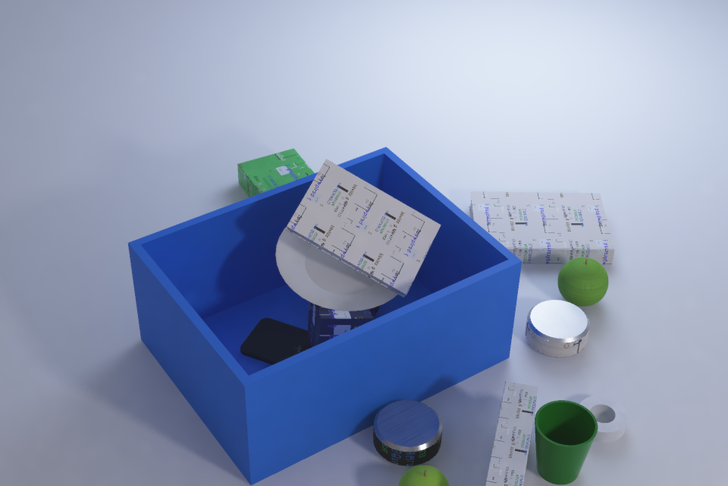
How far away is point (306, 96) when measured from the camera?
2.11 metres

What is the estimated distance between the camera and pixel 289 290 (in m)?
1.71

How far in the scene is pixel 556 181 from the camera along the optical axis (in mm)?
1930

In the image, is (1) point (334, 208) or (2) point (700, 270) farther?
(2) point (700, 270)

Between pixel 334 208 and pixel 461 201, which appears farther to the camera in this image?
pixel 461 201

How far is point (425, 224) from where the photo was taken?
5.163ft

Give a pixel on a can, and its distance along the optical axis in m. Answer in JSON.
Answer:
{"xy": [557, 328], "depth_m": 1.609}

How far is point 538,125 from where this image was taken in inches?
80.89

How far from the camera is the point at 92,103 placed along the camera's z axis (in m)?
2.08

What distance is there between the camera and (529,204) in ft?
6.01

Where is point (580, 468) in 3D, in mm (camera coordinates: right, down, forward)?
(260, 270, 1436)

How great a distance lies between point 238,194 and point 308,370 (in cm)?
56.9

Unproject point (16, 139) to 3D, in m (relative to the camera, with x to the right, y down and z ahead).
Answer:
(-0.580, -0.173, 1.993)

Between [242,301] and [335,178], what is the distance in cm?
24.6

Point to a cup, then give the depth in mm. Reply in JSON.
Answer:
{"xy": [564, 430], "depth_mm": 1463}

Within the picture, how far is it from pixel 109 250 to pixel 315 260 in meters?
0.37

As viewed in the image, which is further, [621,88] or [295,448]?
[621,88]

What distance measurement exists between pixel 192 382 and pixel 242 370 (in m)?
0.16

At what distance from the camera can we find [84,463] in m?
1.46
